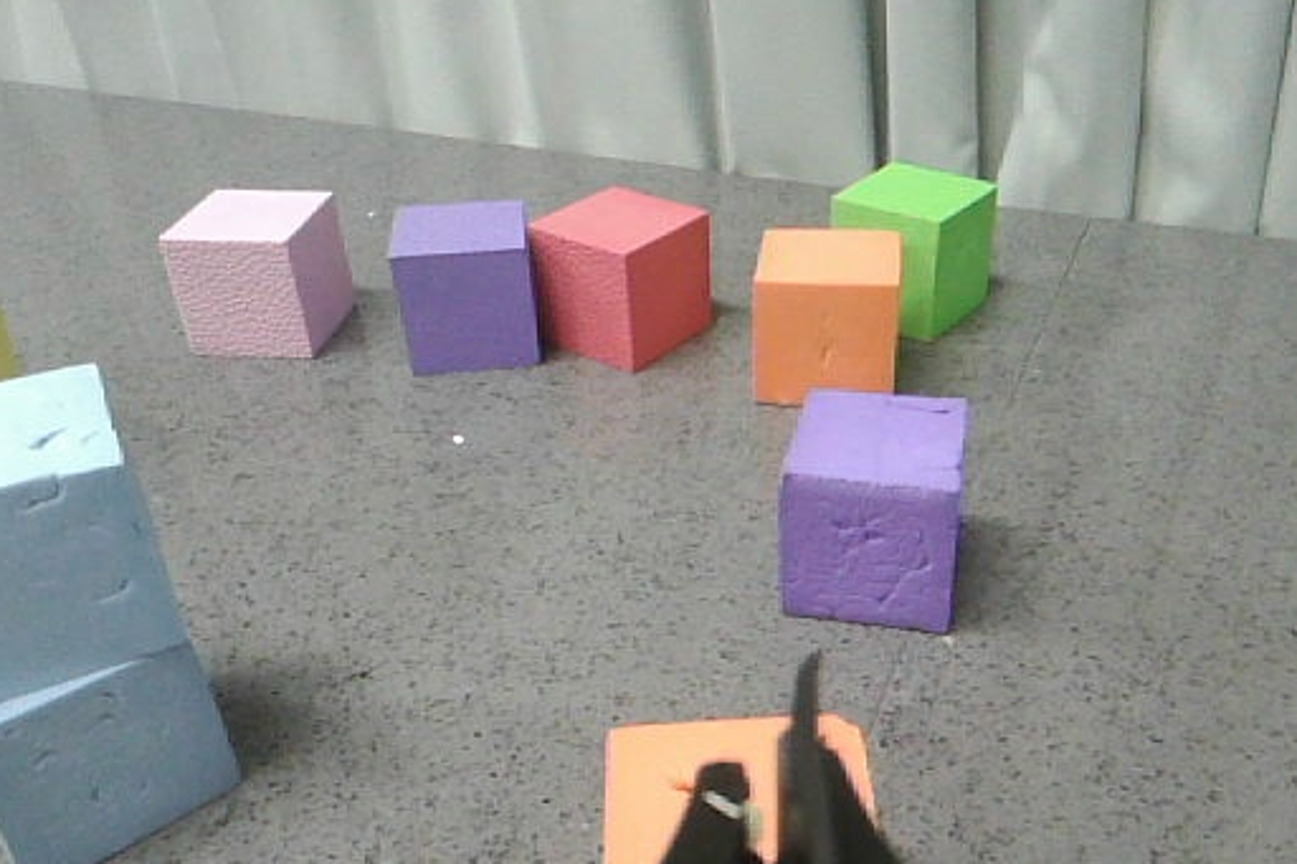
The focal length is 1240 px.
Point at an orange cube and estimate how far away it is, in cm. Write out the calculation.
Pixel: (827, 279)
Edges: (753, 316), (898, 316)
Size in the image = 898 − 753 = 145 px
Actual size ≈ 6.1 cm
Depth = focal length × actual size / size in the image = 1240 × 6.1 / 145 = 52.2 cm
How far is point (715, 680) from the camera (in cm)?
41.2
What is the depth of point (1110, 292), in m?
0.653
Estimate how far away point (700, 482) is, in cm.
50.9
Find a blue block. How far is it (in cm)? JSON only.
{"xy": [84, 766], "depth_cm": 33.9}
